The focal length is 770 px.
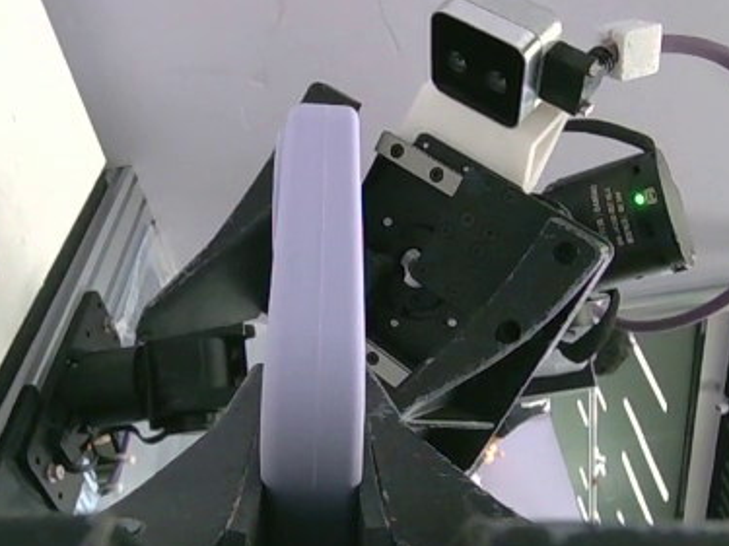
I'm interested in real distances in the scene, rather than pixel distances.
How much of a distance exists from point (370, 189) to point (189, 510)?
247 millimetres

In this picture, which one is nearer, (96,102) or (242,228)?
(242,228)

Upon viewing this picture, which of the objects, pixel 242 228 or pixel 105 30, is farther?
pixel 105 30

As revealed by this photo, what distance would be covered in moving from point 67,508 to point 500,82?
1.518 ft

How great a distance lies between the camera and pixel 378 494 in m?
0.084

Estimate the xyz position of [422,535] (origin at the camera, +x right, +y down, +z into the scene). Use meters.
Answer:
(0.005, 0.024, 0.070)

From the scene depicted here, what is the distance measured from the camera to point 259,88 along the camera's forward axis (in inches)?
30.88

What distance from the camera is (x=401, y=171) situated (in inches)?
12.18

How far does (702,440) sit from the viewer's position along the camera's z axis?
4692 mm

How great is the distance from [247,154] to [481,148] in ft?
1.846

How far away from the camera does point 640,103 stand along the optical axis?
0.789 m

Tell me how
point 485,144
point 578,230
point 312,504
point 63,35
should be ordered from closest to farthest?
point 312,504
point 578,230
point 485,144
point 63,35

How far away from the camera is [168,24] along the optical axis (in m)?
0.740

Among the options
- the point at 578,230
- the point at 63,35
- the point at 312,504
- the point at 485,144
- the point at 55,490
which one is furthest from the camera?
the point at 63,35

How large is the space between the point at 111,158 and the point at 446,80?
0.609 meters

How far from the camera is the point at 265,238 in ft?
0.963

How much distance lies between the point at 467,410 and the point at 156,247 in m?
0.654

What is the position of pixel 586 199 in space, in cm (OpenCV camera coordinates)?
(9.7, -3.2, 34.0)

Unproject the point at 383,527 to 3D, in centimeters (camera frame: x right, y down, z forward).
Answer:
(0.2, 2.4, 7.1)

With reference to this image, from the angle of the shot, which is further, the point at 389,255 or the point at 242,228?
the point at 389,255

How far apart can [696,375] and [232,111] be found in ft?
14.019

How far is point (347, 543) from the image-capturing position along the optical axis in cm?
8.9

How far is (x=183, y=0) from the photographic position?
0.726 m
